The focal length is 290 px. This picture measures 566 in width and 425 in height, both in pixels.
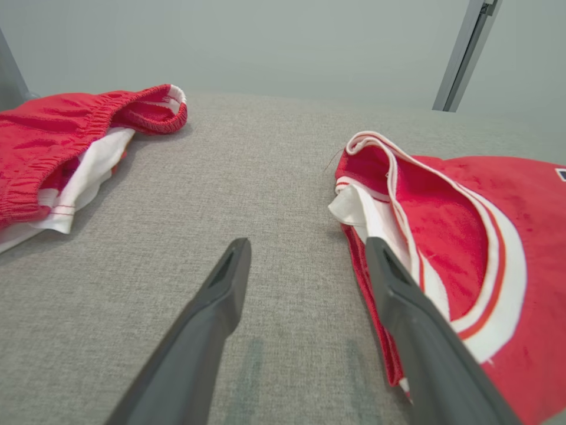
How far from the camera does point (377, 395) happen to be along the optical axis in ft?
0.419

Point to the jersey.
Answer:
(556,284)

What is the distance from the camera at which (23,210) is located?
0.546ft

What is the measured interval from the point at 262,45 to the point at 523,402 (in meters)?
0.649

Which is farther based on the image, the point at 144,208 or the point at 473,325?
the point at 144,208

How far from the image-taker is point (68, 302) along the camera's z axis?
0.529 ft

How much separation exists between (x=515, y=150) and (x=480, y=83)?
1.435 ft

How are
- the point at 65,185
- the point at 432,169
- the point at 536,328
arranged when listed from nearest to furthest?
the point at 536,328 < the point at 432,169 < the point at 65,185

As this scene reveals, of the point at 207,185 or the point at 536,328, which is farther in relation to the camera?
the point at 207,185

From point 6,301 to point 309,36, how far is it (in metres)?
0.601

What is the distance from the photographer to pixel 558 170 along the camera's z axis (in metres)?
0.171

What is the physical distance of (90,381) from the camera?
0.444 ft

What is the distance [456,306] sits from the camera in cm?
12.6

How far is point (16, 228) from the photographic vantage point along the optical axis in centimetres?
18.4

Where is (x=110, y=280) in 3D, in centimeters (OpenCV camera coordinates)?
(-9.4, 3.7, 17.0)

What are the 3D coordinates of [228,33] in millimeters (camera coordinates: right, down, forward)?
(-108, -351, 577)

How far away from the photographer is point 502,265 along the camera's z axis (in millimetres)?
131

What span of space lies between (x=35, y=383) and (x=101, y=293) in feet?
0.150

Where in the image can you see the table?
[292, 176]
